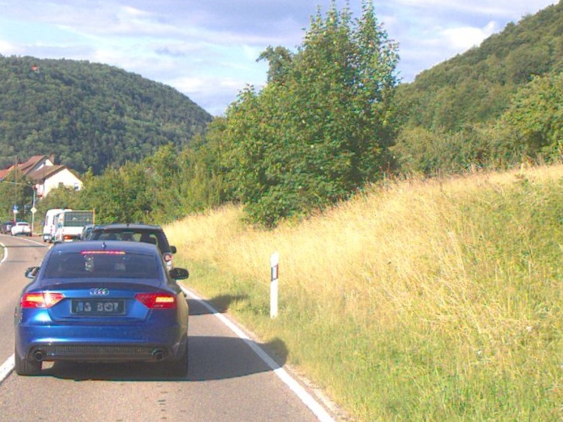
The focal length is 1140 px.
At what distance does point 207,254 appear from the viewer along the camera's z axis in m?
43.5

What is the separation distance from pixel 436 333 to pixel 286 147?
28.6m

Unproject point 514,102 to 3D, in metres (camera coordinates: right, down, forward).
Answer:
(12.88, -5.73, 64.14)

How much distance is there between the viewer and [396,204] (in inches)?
1252

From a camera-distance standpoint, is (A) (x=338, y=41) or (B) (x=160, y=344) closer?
(B) (x=160, y=344)

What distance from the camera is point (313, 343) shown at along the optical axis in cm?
1495

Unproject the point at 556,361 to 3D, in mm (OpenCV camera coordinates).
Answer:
(2560, 1341, 10831)

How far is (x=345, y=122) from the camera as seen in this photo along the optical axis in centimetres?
3920

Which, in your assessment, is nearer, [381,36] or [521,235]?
[521,235]

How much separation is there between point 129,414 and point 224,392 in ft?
5.16

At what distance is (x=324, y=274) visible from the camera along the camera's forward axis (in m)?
22.8

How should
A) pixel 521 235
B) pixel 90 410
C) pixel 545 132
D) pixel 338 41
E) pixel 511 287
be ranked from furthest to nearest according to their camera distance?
1. pixel 545 132
2. pixel 338 41
3. pixel 521 235
4. pixel 511 287
5. pixel 90 410

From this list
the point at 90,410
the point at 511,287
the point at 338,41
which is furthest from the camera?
the point at 338,41

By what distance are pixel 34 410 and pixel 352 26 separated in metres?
33.3

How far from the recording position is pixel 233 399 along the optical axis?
10.4 m

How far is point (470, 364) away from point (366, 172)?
30.2 metres

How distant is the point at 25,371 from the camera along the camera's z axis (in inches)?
442

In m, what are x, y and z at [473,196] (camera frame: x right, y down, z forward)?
(4.70, -0.34, 28.43)

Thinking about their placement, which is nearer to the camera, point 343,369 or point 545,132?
point 343,369

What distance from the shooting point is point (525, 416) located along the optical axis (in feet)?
27.7

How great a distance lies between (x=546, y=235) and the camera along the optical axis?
19446 mm

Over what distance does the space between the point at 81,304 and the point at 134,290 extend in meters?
0.53

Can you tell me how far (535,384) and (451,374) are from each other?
1.30 meters
